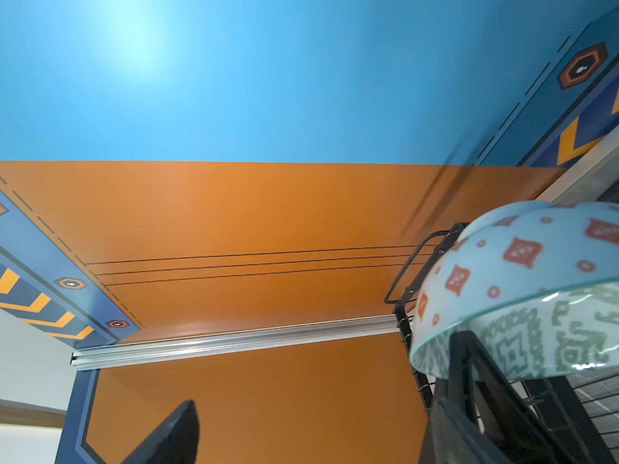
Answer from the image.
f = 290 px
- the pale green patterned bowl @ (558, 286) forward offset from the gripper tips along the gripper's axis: 0.9 cm
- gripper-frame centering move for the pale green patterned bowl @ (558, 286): 7.4 cm right, 4.0 cm up
